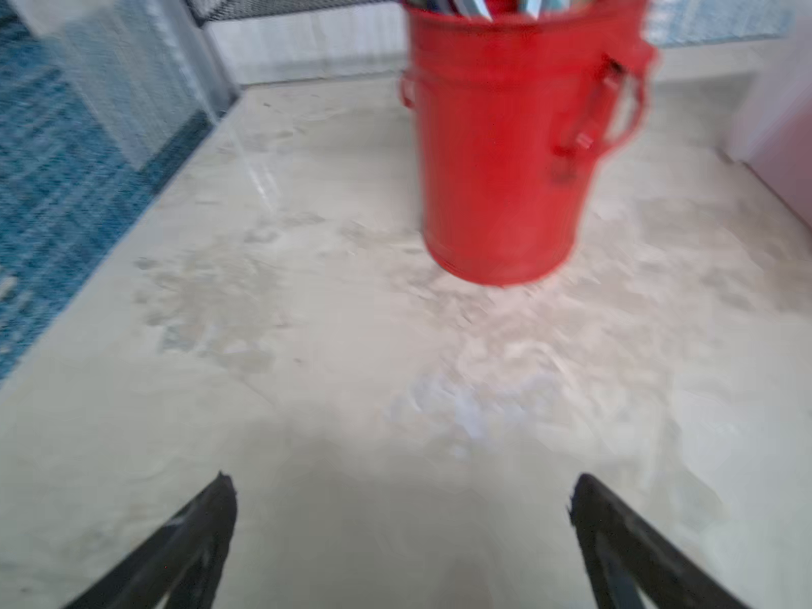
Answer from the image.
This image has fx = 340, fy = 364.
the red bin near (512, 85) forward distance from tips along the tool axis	0.07m
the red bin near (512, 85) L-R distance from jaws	0.04m to the right
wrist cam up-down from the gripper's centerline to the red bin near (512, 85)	0.10m up
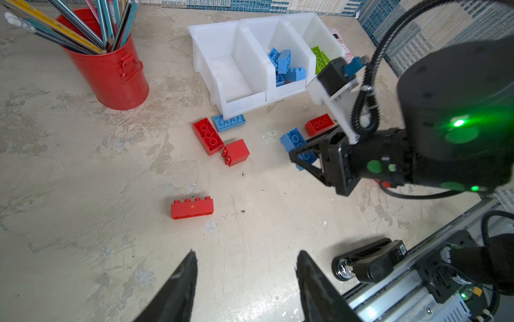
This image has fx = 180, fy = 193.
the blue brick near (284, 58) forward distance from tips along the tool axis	0.39m
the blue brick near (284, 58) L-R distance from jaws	0.09m to the right
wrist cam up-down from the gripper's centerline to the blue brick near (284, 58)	0.09m up
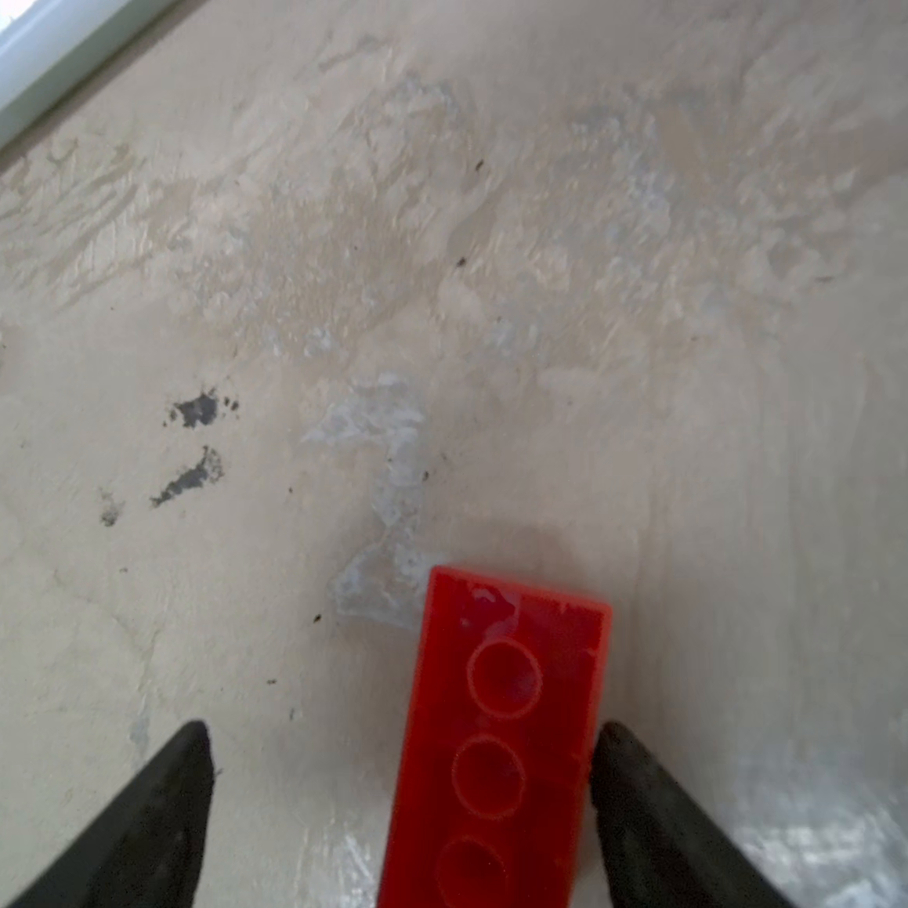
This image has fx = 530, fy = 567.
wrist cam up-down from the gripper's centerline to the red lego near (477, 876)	0.01m down
